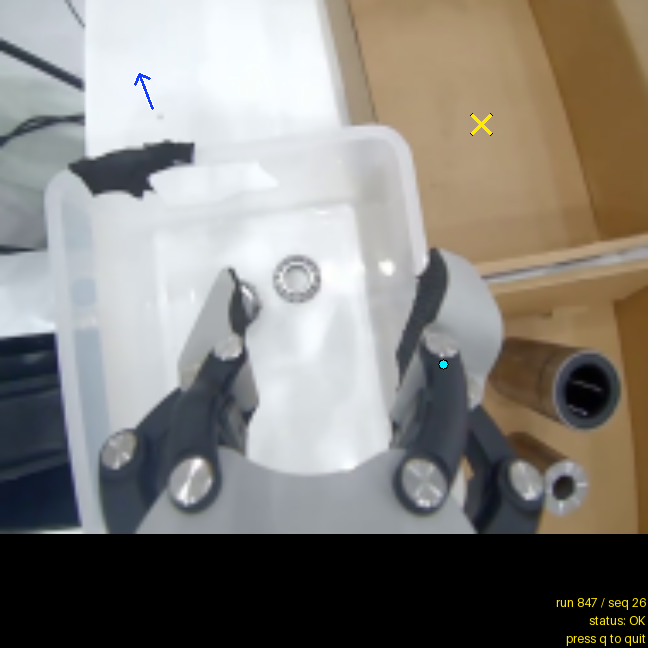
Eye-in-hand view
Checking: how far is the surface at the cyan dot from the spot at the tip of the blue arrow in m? The distance is about 0.331 metres.
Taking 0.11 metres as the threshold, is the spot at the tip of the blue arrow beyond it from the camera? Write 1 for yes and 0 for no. 1
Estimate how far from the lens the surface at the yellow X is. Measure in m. The surface at the yellow X sits about 0.265 metres away.
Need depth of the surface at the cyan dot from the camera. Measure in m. Its depth is about 0.080 metres.
